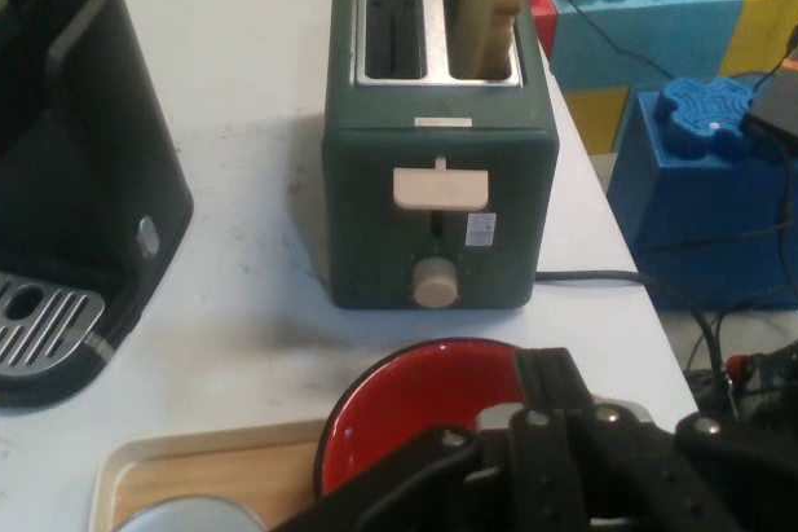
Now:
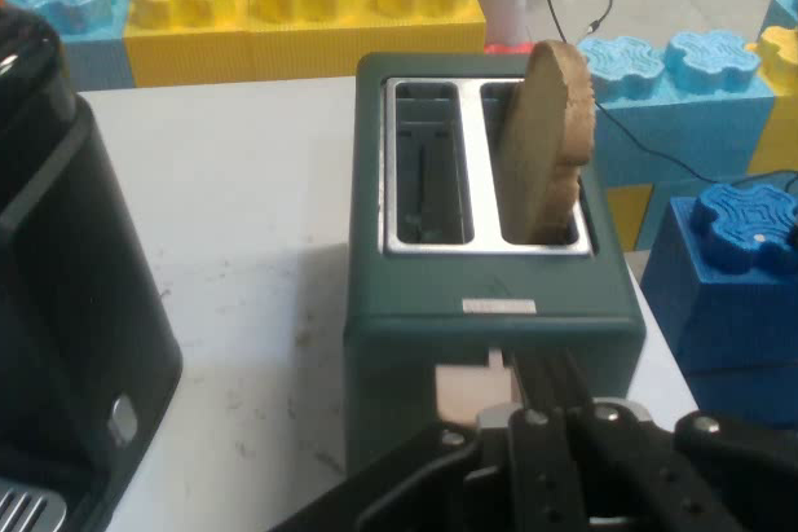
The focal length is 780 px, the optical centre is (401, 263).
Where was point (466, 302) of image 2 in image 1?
[418, 119]
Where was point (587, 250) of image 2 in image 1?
[518, 82]
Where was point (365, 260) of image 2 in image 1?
[339, 89]
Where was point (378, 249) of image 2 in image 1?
[349, 81]
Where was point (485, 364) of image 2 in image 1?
[433, 168]
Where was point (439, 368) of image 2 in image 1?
[396, 170]
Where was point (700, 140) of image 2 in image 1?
[672, 42]
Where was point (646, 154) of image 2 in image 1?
[621, 56]
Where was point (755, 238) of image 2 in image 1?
[711, 126]
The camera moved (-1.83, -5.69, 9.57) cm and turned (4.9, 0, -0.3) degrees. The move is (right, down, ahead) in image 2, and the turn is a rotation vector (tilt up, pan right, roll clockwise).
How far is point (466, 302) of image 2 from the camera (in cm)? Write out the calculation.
Match in image 1: (418, 119)
Lens distortion: small
With the camera's turn undone = (418, 119) rotated by (-4.9, 0, 0.3) degrees = (418, 187)
Parallax in y = 187 - 302 = -115 px
Pixels from centre = 187 - 263 = -76 px
Depth = (focal length * move down - pixels from centre * move ahead) / parallax = (780 * (-5.69) - (-76) * 9.57) / (-115) = (-4438.2 - (-727.32)) / (-115) = -3710.88 / (-115) = 32.3 cm
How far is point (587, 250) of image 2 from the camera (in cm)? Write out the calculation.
Match in image 1: (518, 82)
Lens distortion: small
With the camera's turn undone = (518, 82) rotated by (-4.9, 0, 0.3) degrees = (517, 152)
Parallax in y = 152 - 250 = -98 px
Pixels from centre = 152 - 263 = -111 px
Depth = (focal length * move down - pixels from centre * move ahead) / parallax = (780 * (-5.69) - (-111) * 9.57) / (-98) = (-4438.2 - (-1062.27)) / (-98) = -3375.93 / (-98) = 34.4 cm
